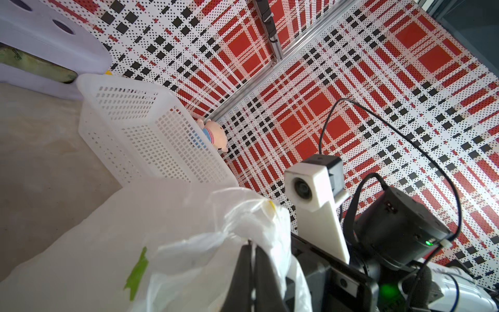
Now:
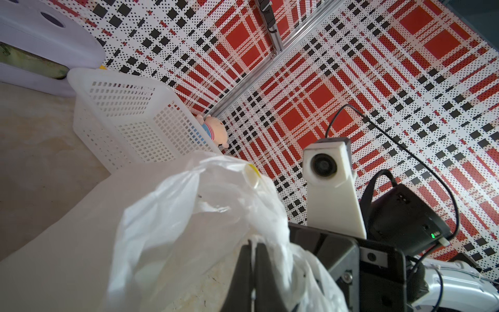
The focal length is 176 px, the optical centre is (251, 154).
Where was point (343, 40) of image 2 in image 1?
[342, 51]
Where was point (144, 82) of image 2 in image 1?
[148, 87]
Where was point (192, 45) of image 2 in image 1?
[195, 52]
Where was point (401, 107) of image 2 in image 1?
[396, 117]
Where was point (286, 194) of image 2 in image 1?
[283, 199]
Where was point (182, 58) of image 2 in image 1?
[185, 63]
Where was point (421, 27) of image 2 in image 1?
[416, 42]
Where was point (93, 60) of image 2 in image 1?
[101, 66]
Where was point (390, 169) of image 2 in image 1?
[384, 177]
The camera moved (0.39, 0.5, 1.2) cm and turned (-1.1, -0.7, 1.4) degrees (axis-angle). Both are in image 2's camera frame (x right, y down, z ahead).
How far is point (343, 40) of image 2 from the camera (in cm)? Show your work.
In image 1: (342, 51)
Lens distortion: small, but non-square pixels can throw off triangulation
Estimated depth: about 68.5 cm
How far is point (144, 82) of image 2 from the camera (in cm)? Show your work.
In image 1: (148, 87)
Lens distortion: small
With the camera's turn undone = (148, 87) rotated by (1.1, 0.7, -1.4) degrees = (148, 86)
Disparity in x = 148 - 144 = 4 px, too small to triangulate
Estimated depth: about 41.7 cm
